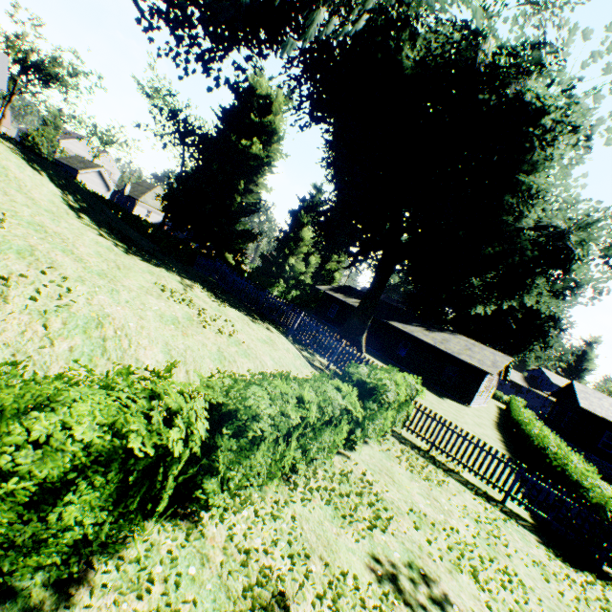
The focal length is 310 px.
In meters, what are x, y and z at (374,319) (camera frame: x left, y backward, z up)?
(-7.67, -34.34, -1.56)

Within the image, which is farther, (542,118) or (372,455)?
(542,118)

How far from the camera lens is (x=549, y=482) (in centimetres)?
953

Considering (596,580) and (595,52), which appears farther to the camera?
(595,52)

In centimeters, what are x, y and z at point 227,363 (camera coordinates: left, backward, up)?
(196, -761, -144)

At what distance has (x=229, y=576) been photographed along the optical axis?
3627 millimetres

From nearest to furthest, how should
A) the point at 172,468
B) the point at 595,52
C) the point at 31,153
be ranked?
the point at 172,468 < the point at 31,153 < the point at 595,52

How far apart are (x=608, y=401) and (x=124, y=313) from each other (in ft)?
138

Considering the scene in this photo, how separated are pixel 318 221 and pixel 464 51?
16.4m

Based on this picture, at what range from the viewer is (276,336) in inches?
507

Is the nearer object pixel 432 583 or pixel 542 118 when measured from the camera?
pixel 432 583

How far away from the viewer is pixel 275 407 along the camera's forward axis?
4.36 m

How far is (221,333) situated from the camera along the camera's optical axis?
28.2 ft

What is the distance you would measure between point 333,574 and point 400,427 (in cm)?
685

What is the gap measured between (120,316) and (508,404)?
46.5 metres

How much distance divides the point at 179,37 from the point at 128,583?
21776mm

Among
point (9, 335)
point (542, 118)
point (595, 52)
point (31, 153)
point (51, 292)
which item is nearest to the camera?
point (9, 335)

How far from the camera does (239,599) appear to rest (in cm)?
349

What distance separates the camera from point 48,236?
7105 millimetres

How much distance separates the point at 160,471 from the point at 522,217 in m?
19.9

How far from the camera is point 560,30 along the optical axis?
1816 centimetres

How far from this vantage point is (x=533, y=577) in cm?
669

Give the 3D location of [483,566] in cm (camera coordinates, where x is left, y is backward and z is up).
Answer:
(-356, -614, -523)
